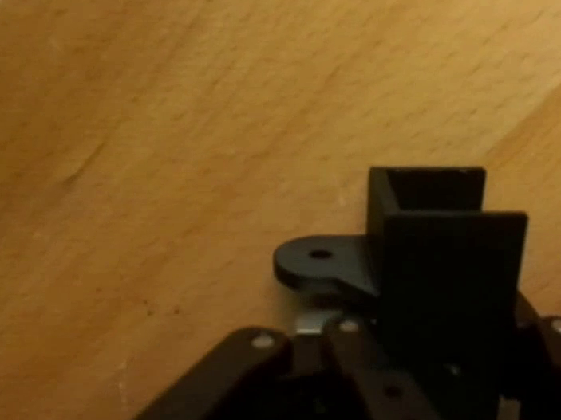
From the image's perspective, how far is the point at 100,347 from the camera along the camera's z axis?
0.576ft

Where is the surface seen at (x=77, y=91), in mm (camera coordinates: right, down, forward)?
(-49, -29, 147)

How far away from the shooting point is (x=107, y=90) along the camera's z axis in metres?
0.147

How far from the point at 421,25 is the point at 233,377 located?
0.094m

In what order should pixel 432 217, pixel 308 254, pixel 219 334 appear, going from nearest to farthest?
pixel 432 217 < pixel 308 254 < pixel 219 334

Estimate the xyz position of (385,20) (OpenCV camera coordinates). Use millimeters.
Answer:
(25, -46, 141)

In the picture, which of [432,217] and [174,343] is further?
[174,343]

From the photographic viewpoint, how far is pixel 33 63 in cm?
14.5

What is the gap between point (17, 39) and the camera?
0.142 meters

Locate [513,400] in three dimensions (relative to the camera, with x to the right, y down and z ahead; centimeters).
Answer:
(5.6, 4.6, 13.7)

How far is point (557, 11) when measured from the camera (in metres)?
0.140

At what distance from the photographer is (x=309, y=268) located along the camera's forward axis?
146 mm

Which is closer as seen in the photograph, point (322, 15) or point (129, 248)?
point (322, 15)

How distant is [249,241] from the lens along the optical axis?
163 millimetres

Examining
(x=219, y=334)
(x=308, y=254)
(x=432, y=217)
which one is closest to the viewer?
(x=432, y=217)

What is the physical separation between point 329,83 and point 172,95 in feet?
0.128

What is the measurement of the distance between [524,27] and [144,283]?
0.121 metres

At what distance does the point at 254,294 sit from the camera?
16.9 cm

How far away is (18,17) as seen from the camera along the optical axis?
0.462 ft

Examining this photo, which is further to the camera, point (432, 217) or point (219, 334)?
point (219, 334)
